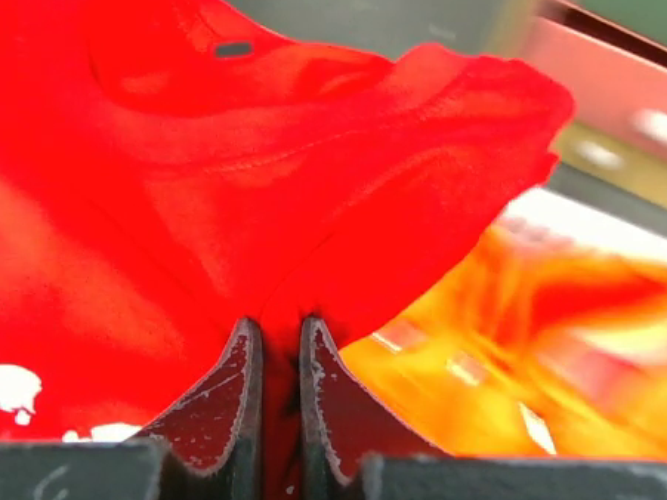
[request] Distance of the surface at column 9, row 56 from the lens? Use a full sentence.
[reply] Relative to the camera, the surface at column 9, row 56 sits at a depth of 20 centimeters.
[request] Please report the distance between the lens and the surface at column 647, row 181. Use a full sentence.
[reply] The image puts the surface at column 647, row 181 at a depth of 43 centimeters.
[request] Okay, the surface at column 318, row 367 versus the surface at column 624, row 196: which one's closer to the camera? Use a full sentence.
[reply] Measured from the camera, the closer of the surface at column 318, row 367 and the surface at column 624, row 196 is the surface at column 318, row 367.
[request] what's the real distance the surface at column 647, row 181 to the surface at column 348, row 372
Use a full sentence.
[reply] The distance of the surface at column 647, row 181 from the surface at column 348, row 372 is about 40 centimeters.
